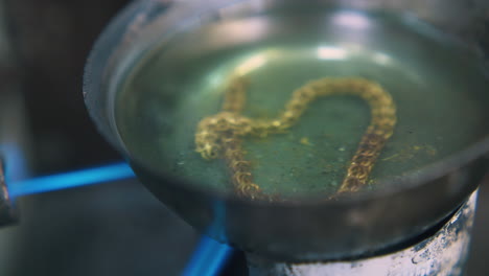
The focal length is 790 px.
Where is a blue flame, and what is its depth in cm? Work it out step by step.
Pixel: (70, 180)
Endpoints: (8, 190), (132, 169)
Apparent size = sqrt((132 - 8)^2 + (190 - 169)^2) = 126 px
Physical size ≈ 4.5 cm
Distance from the camera = focal length * physical size / apparent size = 790 * 4.5 / 126 = 28.2 cm
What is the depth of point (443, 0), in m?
0.247
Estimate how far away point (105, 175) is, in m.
0.286
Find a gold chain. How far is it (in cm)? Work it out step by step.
Pixel: (239, 125)
Endpoints: (195, 138), (396, 119)
Apparent size = sqrt((396 - 195)^2 + (138 - 119)^2) = 202 px
Physical size ≈ 5.8 cm
Distance from the camera = focal length * physical size / apparent size = 790 * 5.8 / 202 = 22.7 cm
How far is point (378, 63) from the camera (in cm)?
24.9
